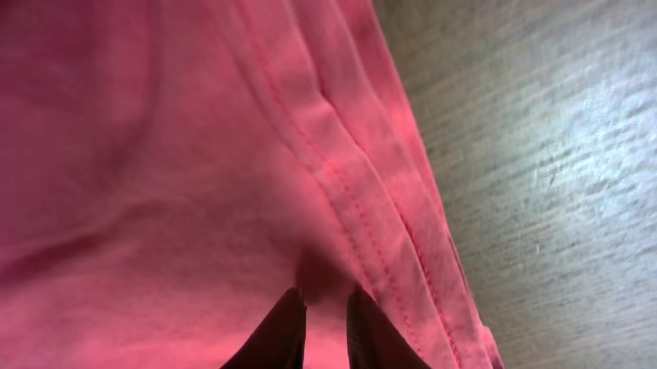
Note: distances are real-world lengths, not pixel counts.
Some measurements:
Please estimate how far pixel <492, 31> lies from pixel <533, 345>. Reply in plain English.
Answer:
Straight-line distance, pixel <492, 31> to pixel <533, 345>: 10.3 cm.
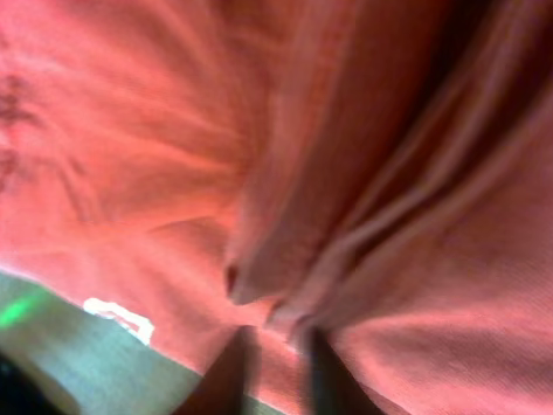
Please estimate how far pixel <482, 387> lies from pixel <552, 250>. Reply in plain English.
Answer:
Straight-line distance, pixel <482, 387> to pixel <552, 250>: 4.5 cm.
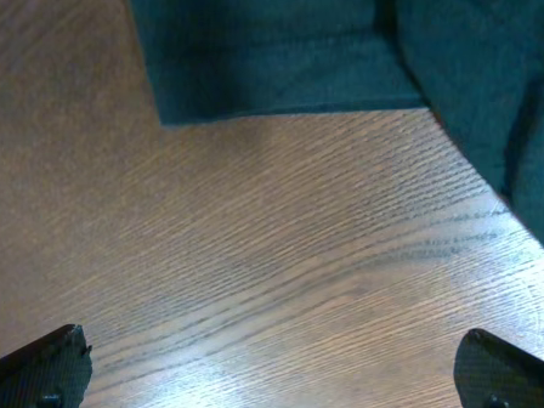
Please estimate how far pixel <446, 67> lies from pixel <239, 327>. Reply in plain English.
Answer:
Straight-line distance, pixel <446, 67> to pixel <239, 327>: 15.3 cm.
